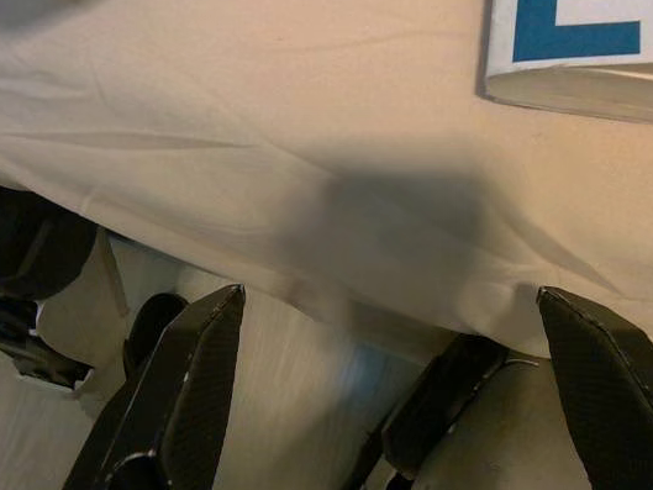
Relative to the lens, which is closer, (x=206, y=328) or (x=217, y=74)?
(x=206, y=328)

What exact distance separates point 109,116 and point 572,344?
0.137 m

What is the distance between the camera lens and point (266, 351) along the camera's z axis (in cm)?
58.3

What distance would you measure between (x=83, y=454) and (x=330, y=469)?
0.526 m

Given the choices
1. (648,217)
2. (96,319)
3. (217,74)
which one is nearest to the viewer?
(648,217)

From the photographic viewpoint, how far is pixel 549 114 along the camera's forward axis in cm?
11.8

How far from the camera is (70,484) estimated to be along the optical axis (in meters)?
0.064

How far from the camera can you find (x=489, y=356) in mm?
213

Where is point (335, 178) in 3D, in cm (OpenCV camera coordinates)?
(0.2, -1.8, 13.3)

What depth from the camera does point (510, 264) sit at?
12.9cm

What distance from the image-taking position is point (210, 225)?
0.167m

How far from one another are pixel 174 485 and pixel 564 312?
76 millimetres

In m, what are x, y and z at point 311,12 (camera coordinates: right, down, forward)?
(-0.004, -0.061, 0.131)

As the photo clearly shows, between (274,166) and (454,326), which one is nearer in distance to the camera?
(274,166)

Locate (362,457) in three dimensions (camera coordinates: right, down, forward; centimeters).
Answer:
(3.9, 23.1, 54.5)

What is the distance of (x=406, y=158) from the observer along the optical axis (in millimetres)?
124

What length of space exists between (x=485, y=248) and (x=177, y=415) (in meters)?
0.085

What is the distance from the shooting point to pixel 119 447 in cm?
6.7

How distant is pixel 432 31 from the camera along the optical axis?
0.406 feet

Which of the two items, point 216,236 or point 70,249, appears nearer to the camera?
point 216,236

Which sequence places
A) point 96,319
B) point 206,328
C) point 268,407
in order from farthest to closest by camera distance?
point 268,407
point 96,319
point 206,328

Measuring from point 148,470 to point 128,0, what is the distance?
12.6 cm

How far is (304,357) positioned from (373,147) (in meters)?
0.478
